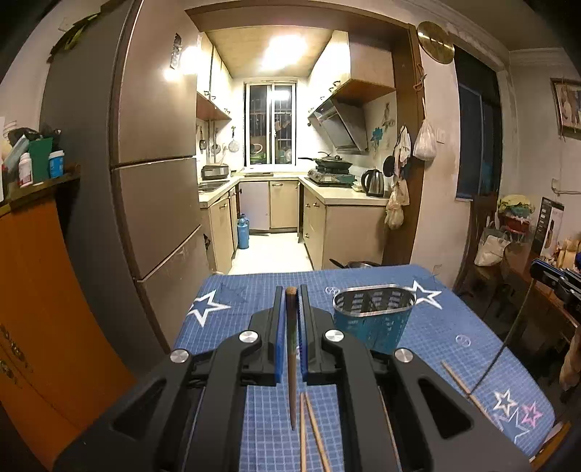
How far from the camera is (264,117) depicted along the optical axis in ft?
9.77

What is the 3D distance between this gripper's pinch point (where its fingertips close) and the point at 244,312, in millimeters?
439

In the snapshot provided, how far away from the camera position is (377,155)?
1.74 m

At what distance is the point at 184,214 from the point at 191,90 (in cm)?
58.2

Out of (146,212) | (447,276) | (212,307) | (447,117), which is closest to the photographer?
(212,307)

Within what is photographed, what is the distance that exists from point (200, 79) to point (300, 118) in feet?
6.30

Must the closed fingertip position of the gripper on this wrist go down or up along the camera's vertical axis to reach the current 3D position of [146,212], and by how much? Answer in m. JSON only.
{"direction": "up", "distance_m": 0.122}

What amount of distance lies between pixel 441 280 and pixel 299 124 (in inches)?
109.83

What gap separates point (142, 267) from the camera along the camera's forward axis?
57.4 centimetres

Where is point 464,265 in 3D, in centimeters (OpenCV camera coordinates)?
(141.5, 21.0, 142.5)

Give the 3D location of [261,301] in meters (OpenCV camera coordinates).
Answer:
(-0.080, 0.161, 0.574)

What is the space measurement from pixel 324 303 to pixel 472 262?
5.268ft

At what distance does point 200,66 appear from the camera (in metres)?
1.28

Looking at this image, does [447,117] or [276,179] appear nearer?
[447,117]

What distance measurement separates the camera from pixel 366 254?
5.532 feet

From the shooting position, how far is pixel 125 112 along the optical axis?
406 millimetres

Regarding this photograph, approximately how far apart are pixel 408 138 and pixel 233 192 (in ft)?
6.10

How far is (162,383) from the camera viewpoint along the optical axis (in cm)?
4.8

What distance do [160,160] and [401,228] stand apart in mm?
1483

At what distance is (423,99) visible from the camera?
1003 mm

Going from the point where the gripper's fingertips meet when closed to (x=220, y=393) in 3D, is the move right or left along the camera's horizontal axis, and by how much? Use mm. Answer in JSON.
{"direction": "left", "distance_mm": 19}

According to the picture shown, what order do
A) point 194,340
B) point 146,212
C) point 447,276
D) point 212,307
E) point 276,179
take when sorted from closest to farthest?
point 194,340, point 212,307, point 146,212, point 447,276, point 276,179

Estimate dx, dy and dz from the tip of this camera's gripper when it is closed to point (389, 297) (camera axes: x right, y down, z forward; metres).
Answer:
(0.186, 0.075, 0.261)

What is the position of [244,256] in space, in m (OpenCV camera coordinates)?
(-0.521, 0.181, 2.431)

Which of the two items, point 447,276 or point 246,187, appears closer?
point 447,276

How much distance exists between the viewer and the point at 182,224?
0.85 meters

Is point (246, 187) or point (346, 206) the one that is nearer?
point (346, 206)
